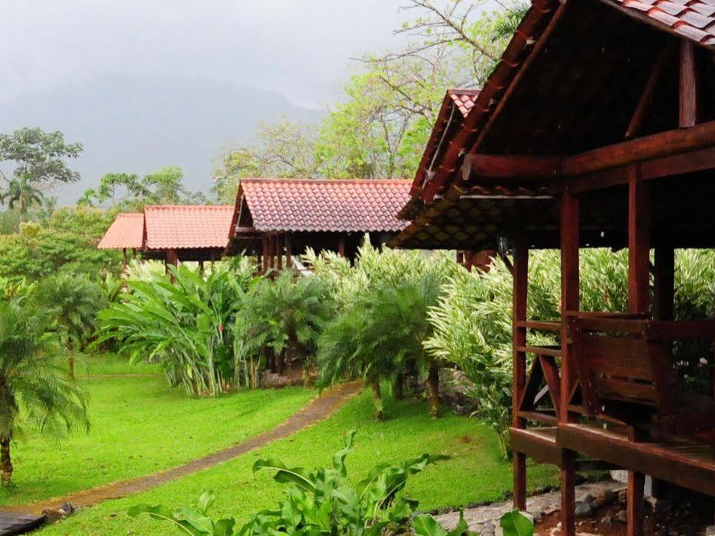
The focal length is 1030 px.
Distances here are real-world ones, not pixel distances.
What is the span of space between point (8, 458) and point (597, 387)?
8.25 meters

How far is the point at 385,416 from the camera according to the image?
50.9 ft

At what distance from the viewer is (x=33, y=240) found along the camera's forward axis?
36.5 metres

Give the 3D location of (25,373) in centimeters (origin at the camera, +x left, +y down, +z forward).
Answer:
(385, 122, 1162)

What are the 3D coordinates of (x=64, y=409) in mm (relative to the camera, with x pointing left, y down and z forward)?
(3408, 1651, 11700)

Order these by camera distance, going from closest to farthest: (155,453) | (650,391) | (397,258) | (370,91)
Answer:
(650,391), (155,453), (397,258), (370,91)

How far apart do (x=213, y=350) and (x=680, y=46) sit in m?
15.6

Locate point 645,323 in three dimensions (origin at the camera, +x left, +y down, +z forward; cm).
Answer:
(-163, 33, 625)

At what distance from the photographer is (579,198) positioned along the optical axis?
8.46 meters

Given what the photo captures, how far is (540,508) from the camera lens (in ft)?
31.8

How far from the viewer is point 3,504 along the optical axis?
38.9ft

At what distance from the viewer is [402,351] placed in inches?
569

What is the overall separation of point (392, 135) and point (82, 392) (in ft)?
97.0

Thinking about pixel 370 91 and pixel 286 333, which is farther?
pixel 370 91

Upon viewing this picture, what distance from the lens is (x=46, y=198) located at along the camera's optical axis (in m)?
71.4

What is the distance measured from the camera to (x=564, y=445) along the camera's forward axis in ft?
25.7

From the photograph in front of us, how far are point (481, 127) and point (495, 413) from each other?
4.50 m

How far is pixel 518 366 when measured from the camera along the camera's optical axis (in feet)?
30.7

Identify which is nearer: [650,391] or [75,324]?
[650,391]

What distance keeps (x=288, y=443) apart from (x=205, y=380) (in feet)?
23.0

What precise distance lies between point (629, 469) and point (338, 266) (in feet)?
44.0

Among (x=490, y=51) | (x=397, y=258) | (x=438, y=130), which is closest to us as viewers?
(x=438, y=130)

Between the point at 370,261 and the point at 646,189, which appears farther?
the point at 370,261
